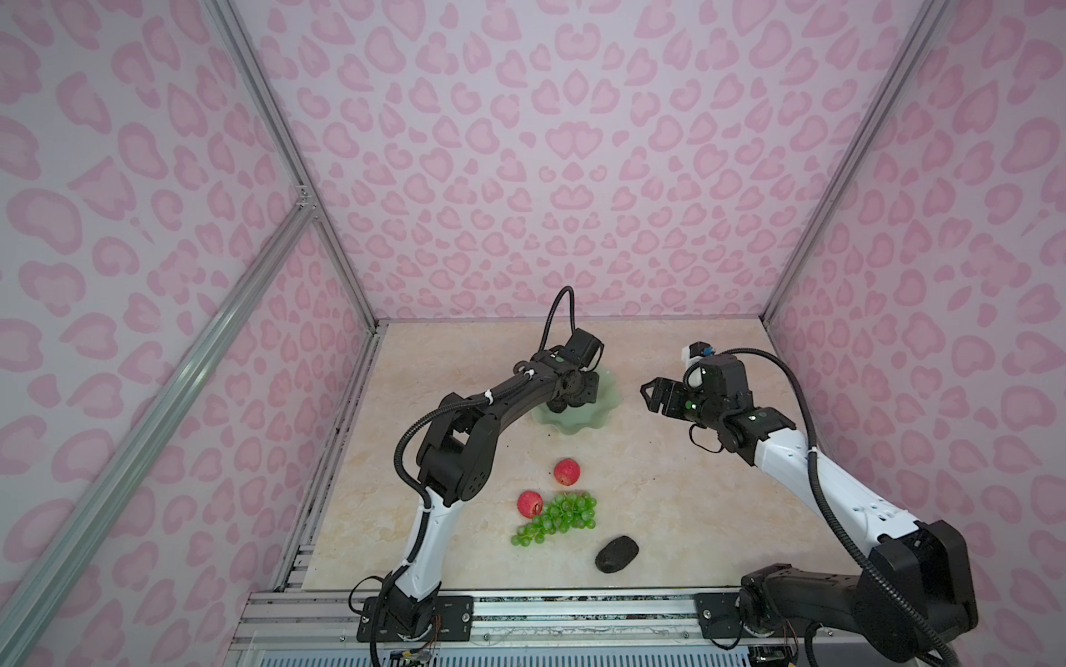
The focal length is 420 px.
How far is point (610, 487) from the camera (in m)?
0.910
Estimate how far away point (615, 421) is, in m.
1.016
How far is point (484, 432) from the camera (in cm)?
54.8
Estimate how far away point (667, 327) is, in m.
1.225
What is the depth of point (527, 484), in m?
0.915
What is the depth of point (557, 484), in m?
0.904
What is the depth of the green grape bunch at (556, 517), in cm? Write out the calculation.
Edge pixels: (516, 529), (596, 505)
Real size: about 16.9 cm
Size in pixels = sqrt((596 - 516)^2 + (529 - 505)^2) = 84 px
Depth = focal length * real size / size in pixels = 420 * 16.9 / 84 = 84.5 cm
